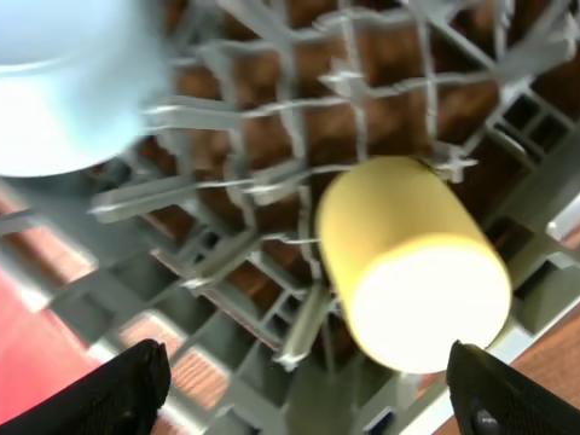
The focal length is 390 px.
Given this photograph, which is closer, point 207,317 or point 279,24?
point 279,24

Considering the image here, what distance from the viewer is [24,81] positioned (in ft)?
0.485

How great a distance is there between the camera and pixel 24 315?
1.082 ft

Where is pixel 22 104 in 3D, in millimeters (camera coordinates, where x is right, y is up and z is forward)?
(-101, 43, 152)

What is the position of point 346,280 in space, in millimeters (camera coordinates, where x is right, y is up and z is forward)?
(21, -23, 142)

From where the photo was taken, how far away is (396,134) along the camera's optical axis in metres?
0.228

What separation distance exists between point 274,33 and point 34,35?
4.25 inches

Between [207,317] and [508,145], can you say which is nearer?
[508,145]

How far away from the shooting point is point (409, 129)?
0.739 ft

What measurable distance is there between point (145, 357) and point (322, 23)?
0.191m

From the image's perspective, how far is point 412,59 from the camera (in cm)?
21.7

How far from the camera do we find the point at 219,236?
26.0cm

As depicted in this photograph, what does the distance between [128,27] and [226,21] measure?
2.86 inches

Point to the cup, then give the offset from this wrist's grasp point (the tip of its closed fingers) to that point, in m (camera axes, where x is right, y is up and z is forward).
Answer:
(415,266), offset (0.037, 0.018, 0.033)

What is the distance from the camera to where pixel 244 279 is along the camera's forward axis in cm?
26.9

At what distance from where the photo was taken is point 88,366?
0.325 metres

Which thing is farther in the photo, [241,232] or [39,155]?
[241,232]

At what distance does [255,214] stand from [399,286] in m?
0.135
